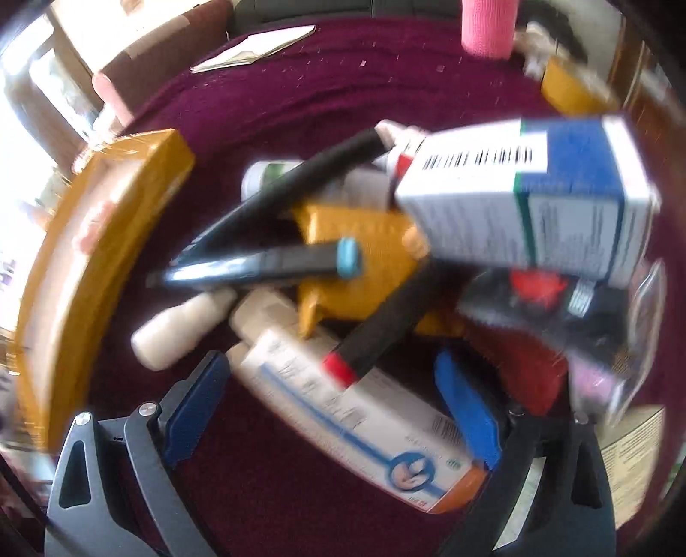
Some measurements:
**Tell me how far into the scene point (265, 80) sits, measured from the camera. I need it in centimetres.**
It's roughly 25.1 centimetres from the lens.

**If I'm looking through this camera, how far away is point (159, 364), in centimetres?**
Looks like 12.2 centimetres.

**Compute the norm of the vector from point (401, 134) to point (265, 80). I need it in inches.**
I get 9.4 inches.

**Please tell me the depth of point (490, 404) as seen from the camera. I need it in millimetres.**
63 millimetres or so.

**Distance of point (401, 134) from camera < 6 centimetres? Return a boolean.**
False

